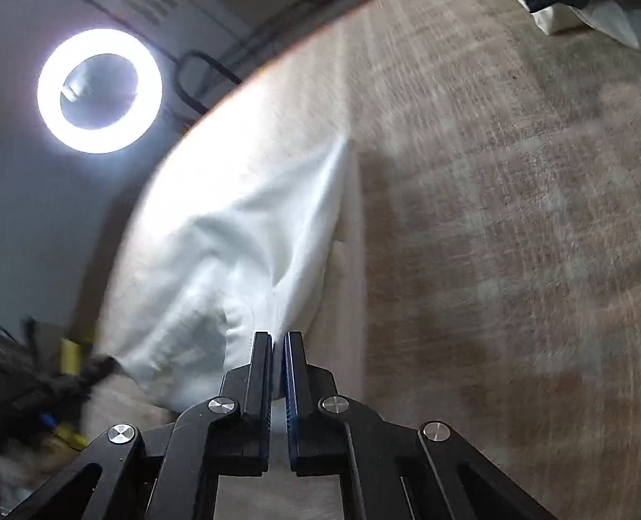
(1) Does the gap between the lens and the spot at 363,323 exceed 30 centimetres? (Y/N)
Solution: N
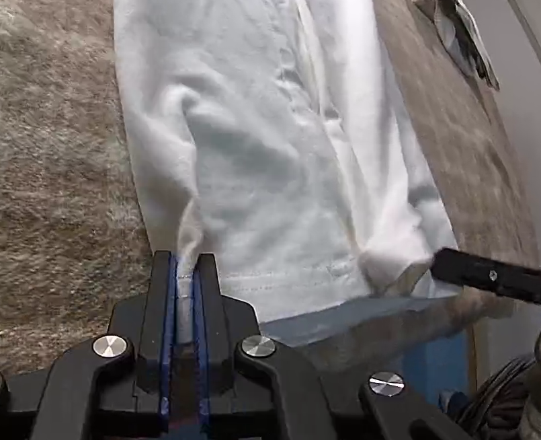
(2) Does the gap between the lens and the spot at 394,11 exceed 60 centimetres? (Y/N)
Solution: N
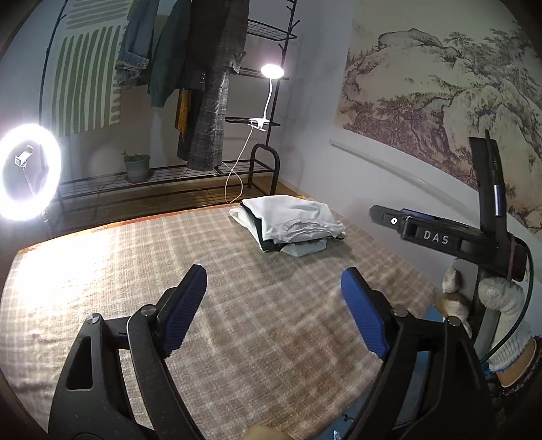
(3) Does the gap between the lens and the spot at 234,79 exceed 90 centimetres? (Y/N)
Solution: Y
